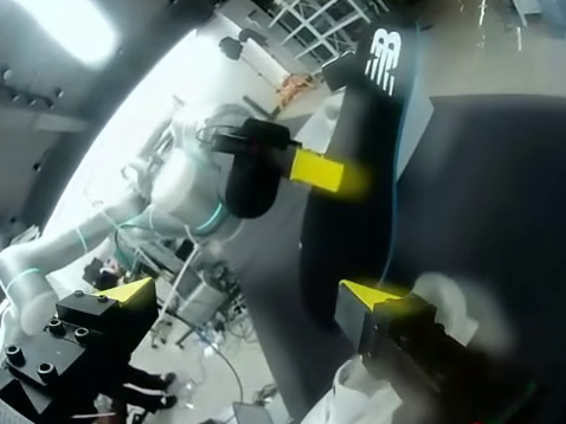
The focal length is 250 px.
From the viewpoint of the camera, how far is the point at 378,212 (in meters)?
0.160

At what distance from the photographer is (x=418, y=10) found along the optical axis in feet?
9.227

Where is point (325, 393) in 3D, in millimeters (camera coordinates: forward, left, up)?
(298, -72, -271)

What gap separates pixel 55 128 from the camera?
2.458 m

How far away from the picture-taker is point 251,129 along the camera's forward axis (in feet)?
0.771

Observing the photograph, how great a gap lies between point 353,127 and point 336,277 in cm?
11.5

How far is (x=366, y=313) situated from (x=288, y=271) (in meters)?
0.488

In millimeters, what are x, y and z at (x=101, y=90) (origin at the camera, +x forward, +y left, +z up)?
(3382, 3375, 2270)

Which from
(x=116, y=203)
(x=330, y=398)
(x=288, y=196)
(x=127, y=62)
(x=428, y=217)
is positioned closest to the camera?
(x=330, y=398)

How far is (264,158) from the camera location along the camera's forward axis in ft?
0.757

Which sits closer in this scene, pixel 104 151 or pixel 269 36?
pixel 104 151

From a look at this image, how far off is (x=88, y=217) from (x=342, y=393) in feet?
2.205

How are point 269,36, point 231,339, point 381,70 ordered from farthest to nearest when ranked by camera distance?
point 269,36, point 231,339, point 381,70

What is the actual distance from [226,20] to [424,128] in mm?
5105

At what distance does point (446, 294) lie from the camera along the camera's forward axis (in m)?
0.190

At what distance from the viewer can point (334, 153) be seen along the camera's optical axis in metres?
0.190

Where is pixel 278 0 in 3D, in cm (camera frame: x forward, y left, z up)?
(296.9, -6.5, 337.0)

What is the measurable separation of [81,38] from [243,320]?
2.598 m

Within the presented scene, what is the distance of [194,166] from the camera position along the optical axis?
36.8cm

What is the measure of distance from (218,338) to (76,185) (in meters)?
4.355

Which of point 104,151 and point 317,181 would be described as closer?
point 317,181

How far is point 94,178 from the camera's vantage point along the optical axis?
1.642m

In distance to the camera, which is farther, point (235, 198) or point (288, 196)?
point (288, 196)
